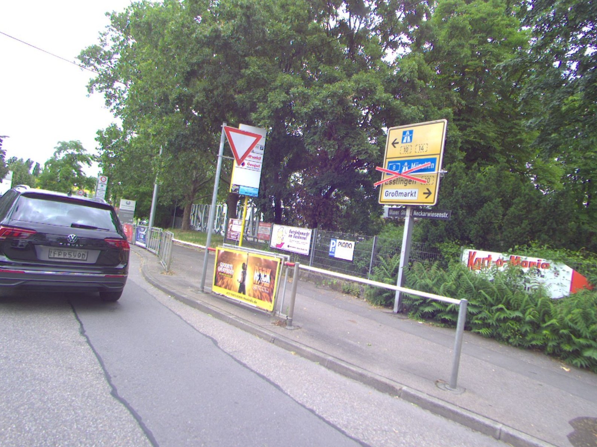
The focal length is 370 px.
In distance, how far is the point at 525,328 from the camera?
594 cm

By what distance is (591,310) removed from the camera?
5.39 m

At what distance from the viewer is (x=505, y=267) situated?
22.6 feet

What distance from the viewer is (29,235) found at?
4.94 meters

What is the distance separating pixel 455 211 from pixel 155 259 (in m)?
10.2

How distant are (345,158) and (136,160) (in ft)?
68.6

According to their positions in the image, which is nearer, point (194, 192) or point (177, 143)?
point (177, 143)

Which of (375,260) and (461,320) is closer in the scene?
(461,320)

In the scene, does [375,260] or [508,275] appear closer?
[508,275]

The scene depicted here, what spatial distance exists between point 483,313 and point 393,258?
9.25ft

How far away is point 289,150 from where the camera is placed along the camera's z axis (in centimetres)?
1480

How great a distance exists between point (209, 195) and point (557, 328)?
102 feet

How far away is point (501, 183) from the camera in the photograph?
8.75 m

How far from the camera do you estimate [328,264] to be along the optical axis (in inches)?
495

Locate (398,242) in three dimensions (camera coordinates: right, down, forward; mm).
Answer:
(2526, 461, 9123)

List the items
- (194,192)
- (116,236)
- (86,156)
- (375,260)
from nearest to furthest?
1. (116,236)
2. (375,260)
3. (194,192)
4. (86,156)

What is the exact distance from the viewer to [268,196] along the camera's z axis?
16.2 m

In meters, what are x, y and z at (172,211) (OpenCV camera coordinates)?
(-16.58, -1.59, 50.14)

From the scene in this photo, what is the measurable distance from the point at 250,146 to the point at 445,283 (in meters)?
4.90

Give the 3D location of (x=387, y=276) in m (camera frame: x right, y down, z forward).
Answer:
(2.32, 1.32, 9.42)

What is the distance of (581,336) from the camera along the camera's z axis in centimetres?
548

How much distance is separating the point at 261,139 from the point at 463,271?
504cm

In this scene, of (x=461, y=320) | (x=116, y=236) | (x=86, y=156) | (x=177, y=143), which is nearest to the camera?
(x=116, y=236)
